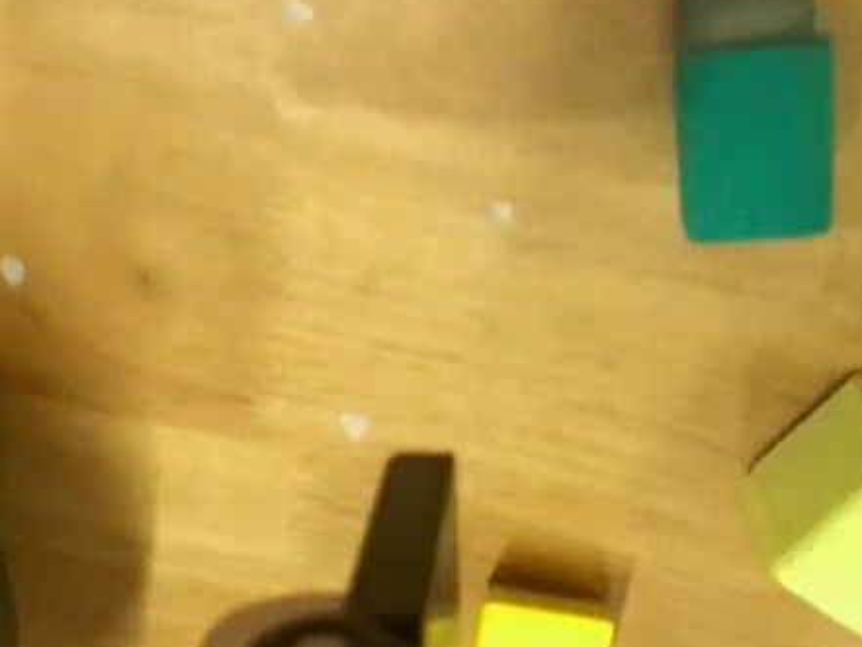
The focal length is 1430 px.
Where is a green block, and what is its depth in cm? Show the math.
Location: (755, 69)
Opposite edges: (676, 112), (833, 108)
Size in the image = sqrt((833 - 676)^2 + (112 - 108)^2) = 157 px
Real size ≈ 2.4 cm
Distance = focal length * real size / size in the image = 1430 * 2.4 / 157 = 21.9 cm
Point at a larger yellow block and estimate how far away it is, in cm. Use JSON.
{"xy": [859, 493], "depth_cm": 26.4}
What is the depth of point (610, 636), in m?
0.32
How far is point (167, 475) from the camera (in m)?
0.31
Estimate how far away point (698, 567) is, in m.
0.32
